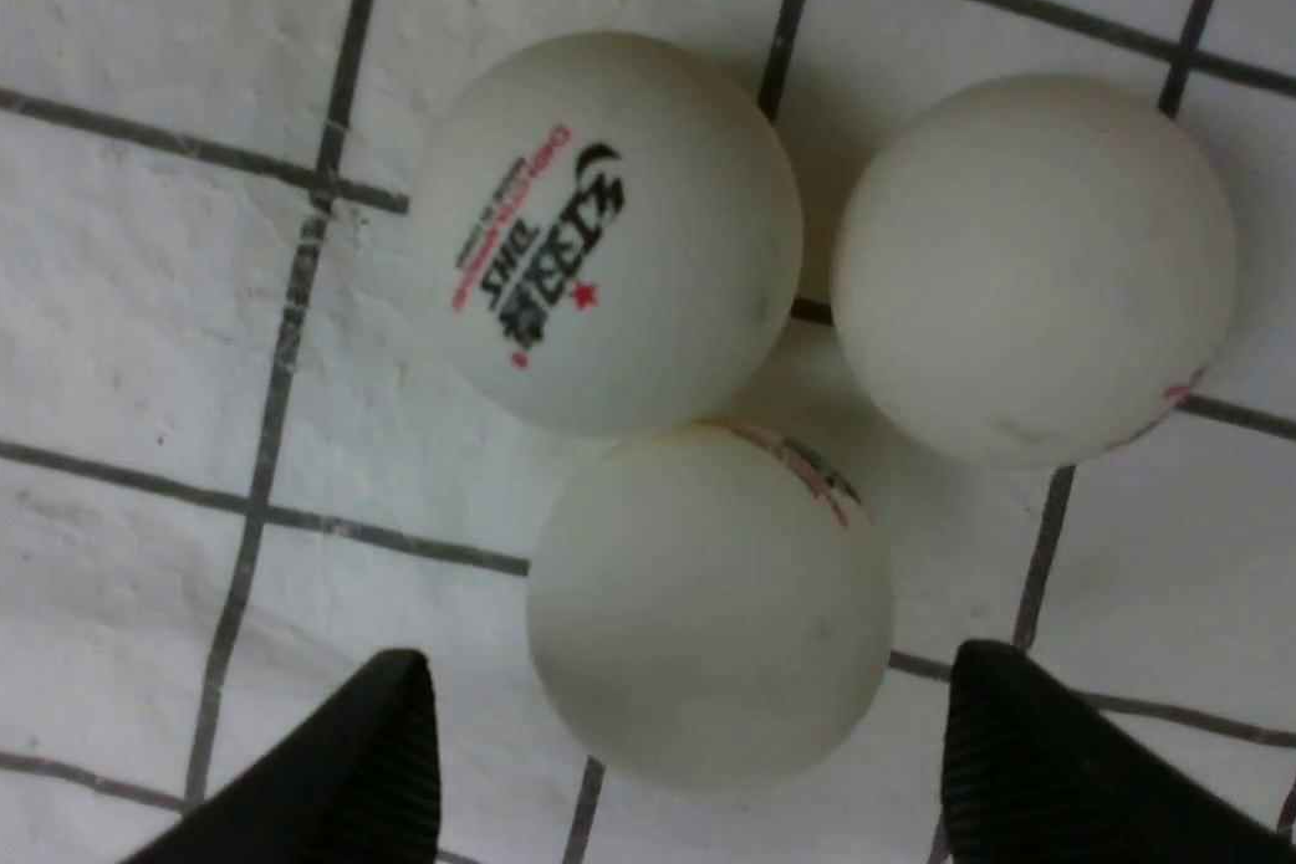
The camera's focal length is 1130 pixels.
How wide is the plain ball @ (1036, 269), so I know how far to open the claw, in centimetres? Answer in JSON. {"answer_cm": 3.8}
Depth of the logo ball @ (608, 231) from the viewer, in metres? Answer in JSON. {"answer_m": 0.096}
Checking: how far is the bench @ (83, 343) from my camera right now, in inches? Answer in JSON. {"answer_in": 5.2}
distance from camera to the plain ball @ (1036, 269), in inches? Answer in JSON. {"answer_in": 4.0}
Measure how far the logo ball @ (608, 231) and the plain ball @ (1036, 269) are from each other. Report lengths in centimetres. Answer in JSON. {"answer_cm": 3.9}
